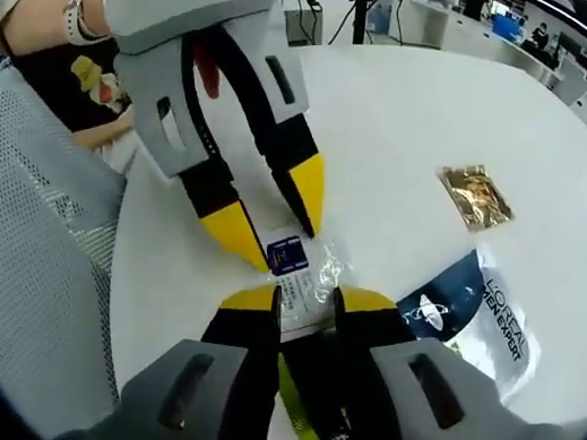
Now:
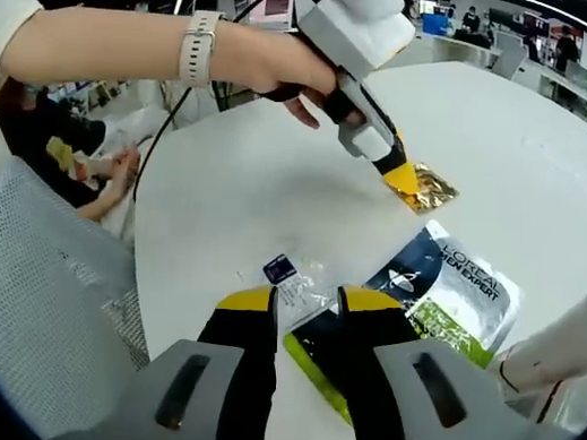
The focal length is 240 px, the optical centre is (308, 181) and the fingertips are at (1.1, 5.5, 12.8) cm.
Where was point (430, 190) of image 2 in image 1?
[487, 203]
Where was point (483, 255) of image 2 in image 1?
[521, 301]
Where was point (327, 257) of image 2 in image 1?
[352, 255]
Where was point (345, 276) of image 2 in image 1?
[366, 284]
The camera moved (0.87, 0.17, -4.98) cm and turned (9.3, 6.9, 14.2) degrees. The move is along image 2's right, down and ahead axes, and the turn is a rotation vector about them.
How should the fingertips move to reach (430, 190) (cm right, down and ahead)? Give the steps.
In image 1: (487, 203)
Lens distortion: too large to triangulate
Estimated depth ~ 22.9 cm
Right of the camera ~ 12.8 cm
Down from the camera ~ 0.9 cm
From the fingertips = (right, down, depth) - fingertips = (12.8, 0.9, 22.9) - (1.1, 5.5, 12.8) = (11.7, -4.6, 10.1) cm
Between the fingers? no
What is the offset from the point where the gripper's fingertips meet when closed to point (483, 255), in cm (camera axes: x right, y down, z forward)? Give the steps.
In image 1: (521, 301)
Lens distortion: too large to triangulate
Estimated depth ~ 16.0 cm
Right of the camera ~ 15.1 cm
Down from the camera ~ 6.3 cm
From the fingertips = (right, down, depth) - fingertips = (15.1, 6.3, 16.0) - (1.1, 5.5, 12.8) = (14.0, 0.8, 3.2) cm
Between the fingers? no
